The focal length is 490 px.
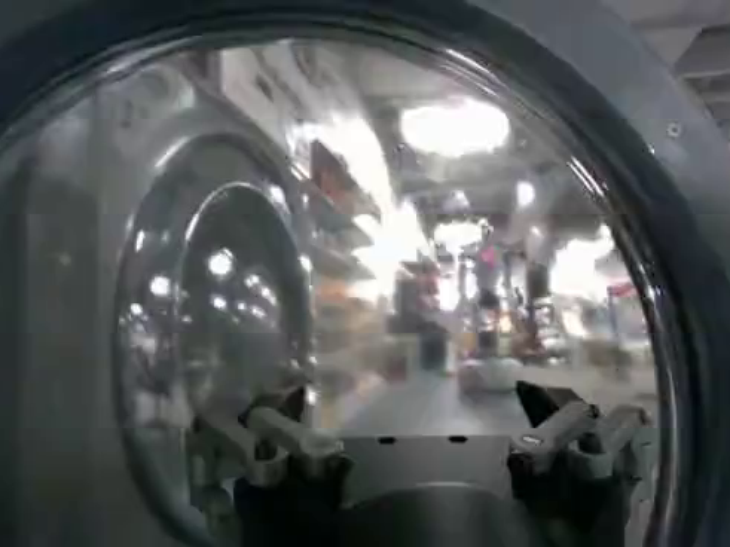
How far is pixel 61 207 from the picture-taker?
0.442 m

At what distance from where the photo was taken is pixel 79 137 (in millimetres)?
457

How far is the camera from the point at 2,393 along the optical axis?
0.401 meters

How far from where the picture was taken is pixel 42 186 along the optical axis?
42.8 cm

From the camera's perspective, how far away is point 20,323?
0.411m

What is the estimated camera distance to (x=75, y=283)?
1.471 ft

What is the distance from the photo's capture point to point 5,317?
40.5cm

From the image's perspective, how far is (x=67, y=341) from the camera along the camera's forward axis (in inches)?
17.27

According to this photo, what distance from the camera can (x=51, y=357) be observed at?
428 millimetres
